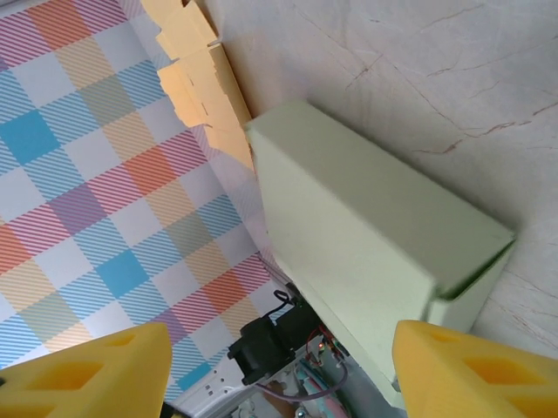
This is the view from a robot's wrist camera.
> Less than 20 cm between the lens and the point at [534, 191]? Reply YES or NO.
YES
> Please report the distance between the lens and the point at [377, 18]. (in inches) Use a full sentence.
The point at [377, 18] sits 5.5 in from the camera.
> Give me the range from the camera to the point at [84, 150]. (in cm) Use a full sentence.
Measured from the camera, the point at [84, 150] is 73.9 cm away.
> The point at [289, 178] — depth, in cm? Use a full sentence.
The range from the camera to the point at [289, 178] is 19.0 cm.
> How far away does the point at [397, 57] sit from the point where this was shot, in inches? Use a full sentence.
The point at [397, 57] lies at roughly 5.6 in from the camera.
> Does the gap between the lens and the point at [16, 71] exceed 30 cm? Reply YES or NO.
YES
